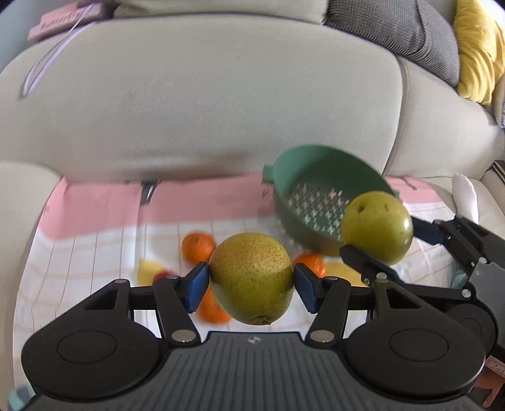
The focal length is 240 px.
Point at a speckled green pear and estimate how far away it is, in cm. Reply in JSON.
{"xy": [251, 279], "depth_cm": 12.5}
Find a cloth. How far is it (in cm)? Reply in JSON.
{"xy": [95, 249], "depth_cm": 28.9}
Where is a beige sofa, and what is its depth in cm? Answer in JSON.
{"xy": [205, 103], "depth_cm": 35.6}
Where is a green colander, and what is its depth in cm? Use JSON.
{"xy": [312, 189], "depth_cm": 41.8}
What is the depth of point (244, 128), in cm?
39.5
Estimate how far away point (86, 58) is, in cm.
26.0
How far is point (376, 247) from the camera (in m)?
0.156
